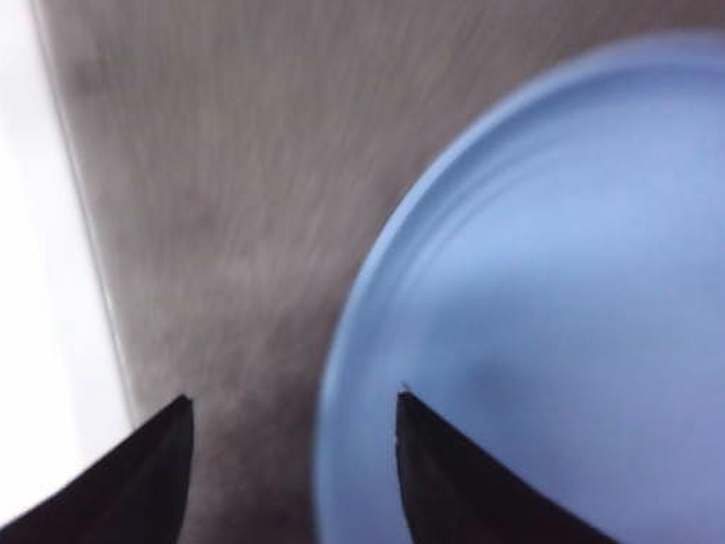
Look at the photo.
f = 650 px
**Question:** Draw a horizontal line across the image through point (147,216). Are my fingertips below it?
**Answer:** yes

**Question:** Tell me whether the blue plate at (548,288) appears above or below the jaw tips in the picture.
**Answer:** above

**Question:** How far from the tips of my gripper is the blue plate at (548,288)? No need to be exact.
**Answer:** 9 cm

